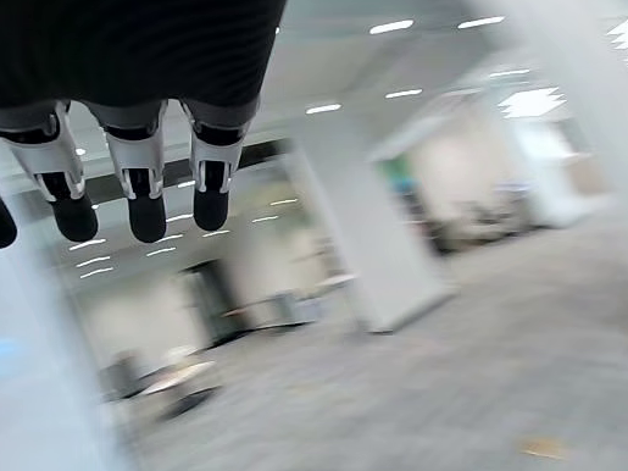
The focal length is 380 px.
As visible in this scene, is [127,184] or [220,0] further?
[127,184]

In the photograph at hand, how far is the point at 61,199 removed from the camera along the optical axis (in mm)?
153

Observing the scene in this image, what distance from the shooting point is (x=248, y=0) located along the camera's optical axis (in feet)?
0.176

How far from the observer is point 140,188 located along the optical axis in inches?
5.94

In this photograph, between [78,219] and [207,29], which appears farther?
[78,219]

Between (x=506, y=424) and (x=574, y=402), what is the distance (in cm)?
24.2

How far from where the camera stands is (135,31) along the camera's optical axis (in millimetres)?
49

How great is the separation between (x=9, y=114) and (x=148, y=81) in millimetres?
43

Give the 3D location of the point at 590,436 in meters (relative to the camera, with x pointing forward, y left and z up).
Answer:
(1.213, -0.837, -0.610)

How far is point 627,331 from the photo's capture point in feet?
5.486

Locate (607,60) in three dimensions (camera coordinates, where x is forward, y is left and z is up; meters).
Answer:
(1.106, -0.783, 0.467)

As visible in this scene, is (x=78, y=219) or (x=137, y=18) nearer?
(x=137, y=18)

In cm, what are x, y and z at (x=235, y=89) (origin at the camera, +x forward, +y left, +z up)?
(7.1, 1.5, 2.7)

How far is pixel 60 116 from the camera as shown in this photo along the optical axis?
0.366 ft

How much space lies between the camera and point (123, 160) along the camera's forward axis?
0.136 metres

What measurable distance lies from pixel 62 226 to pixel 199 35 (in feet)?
0.482

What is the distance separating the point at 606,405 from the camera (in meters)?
1.314

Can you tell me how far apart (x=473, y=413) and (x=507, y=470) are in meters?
0.307

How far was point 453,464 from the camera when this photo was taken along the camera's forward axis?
1.267 meters
